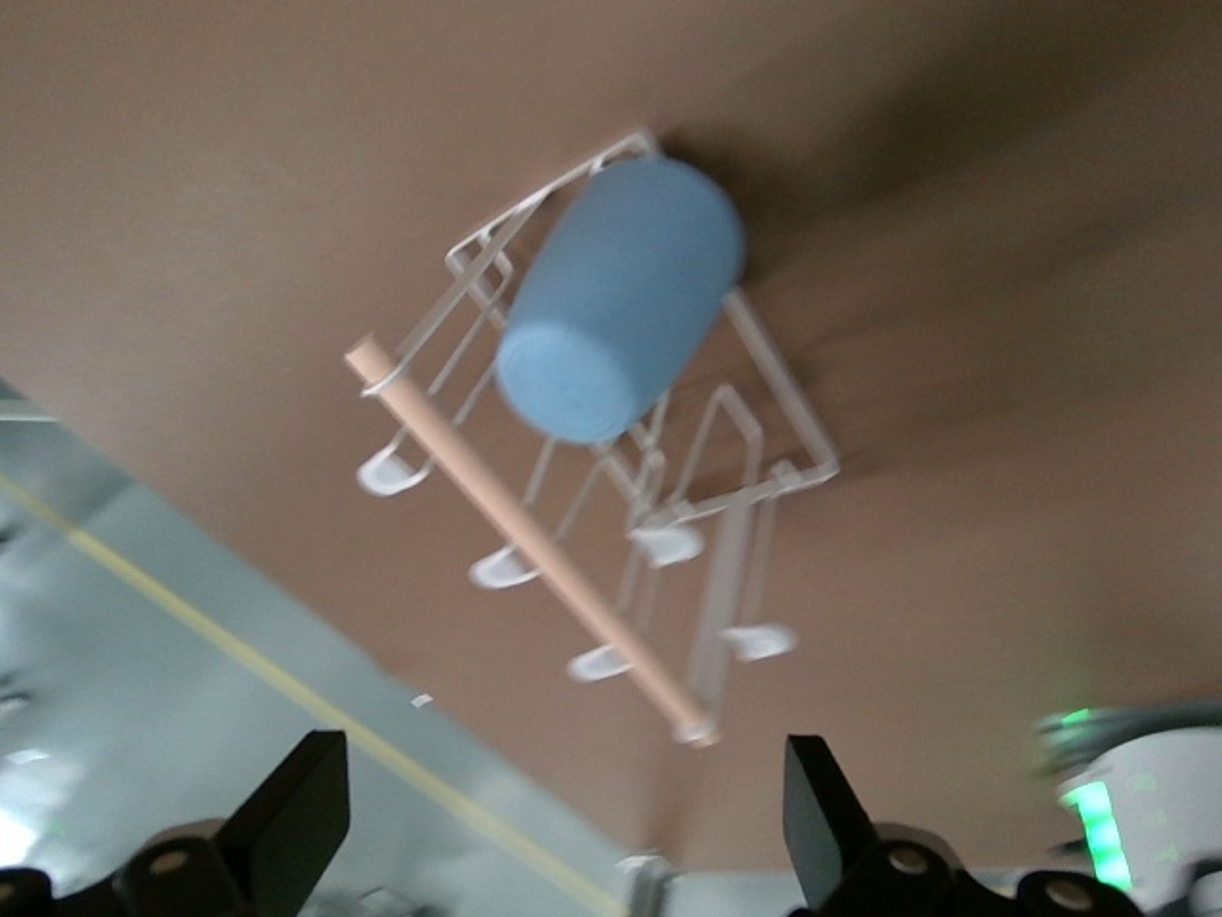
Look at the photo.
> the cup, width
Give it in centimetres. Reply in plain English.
From the image, the width of the cup is estimated at 7.2 cm.
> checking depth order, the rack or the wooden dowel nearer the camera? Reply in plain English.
When the rack and the wooden dowel are compared by distance to the camera, the closer is the wooden dowel.
